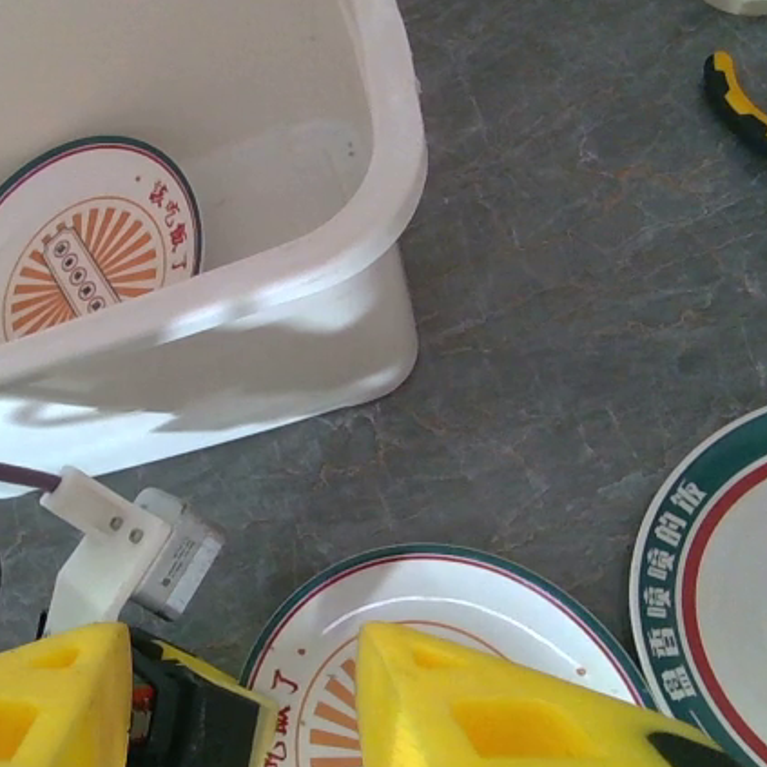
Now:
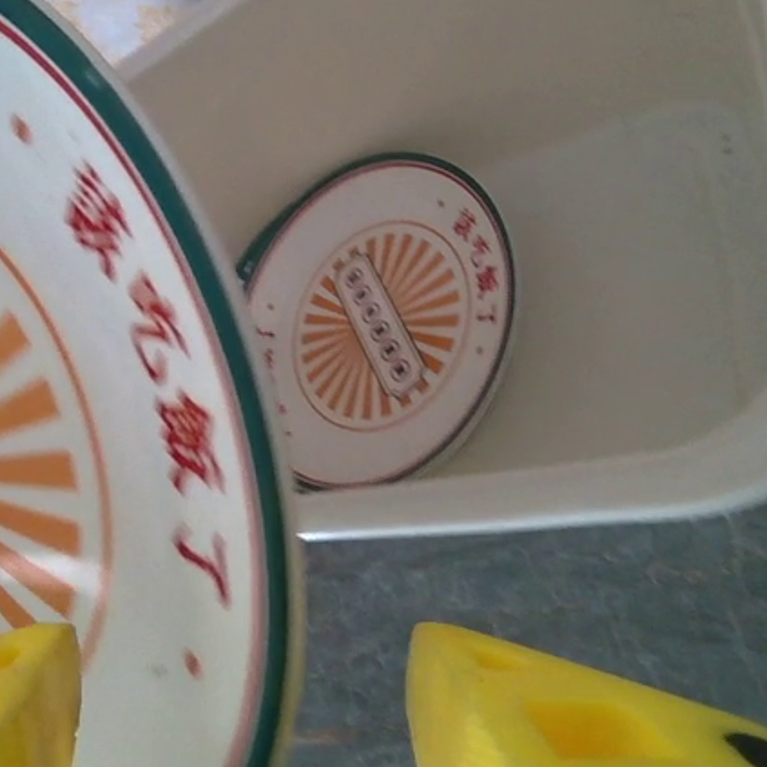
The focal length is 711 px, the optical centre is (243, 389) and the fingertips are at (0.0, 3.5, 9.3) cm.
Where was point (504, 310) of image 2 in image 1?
[193, 257]
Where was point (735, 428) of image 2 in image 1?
[345, 209]
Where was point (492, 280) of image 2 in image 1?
[182, 234]
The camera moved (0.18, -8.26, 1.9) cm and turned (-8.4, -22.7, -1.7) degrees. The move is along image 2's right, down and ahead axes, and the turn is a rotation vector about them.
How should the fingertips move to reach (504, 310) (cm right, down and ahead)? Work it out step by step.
Match in image 1: (193, 257)
Lens distortion: small
With the camera's turn undone = (193, 257) rotated by (8.4, 22.7, 1.7) degrees = (494, 136)
Parallax in y = 136 - 310 = -174 px
Pixels from centre = 136 - 389 = -253 px
Depth = (focal length * move down - pixels from centre * move ahead) / parallax = (711 * (-8.26) - (-253) * 1.9) / (-174) = (-5872.86 - (-480.7)) / (-174) = -5392.16 / (-174) = 31.0 cm
Right of the camera = (x - centre x) * depth / focal length = (504 - 243) * 31.0 / 711 = 11.4 cm
Down from the camera = (y - centre y) * depth / focal length = (310 - 389) * 31.0 / 711 = -3.4 cm
Offset = (right, down, depth) - fingertips = (11.4, -3.4, 31.0) - (0.0, 3.5, 9.3) = (11.4, -6.9, 21.7) cm
Would closing now pinch that exact spot? no
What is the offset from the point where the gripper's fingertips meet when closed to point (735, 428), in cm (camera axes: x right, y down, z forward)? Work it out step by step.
Match in image 1: (345, 209)
Lens distortion: small
With the camera's turn undone = (345, 209) rotated by (8.4, 22.7, 1.7) degrees = (693, 61)
Parallax in y = 61 - 428 = -367 px
Pixels from centre = 61 - 389 = -328 px
Depth = (focal length * move down - pixels from centre * move ahead) / parallax = (711 * (-8.26) - (-328) * 1.9) / (-367) = (-5872.86 - (-623.2)) / (-367) = -5249.66 / (-367) = 14.3 cm
Right of the camera = (x - centre x) * depth / focal length = (735 - 243) * 14.3 / 711 = 9.9 cm
Down from the camera = (y - centre y) * depth / focal length = (428 - 389) * 14.3 / 711 = 0.8 cm
Offset = (right, down, depth) - fingertips = (9.9, 0.8, 14.3) - (0.0, 3.5, 9.3) = (9.9, -2.7, 5.0) cm
Would closing now pinch that exact spot? no
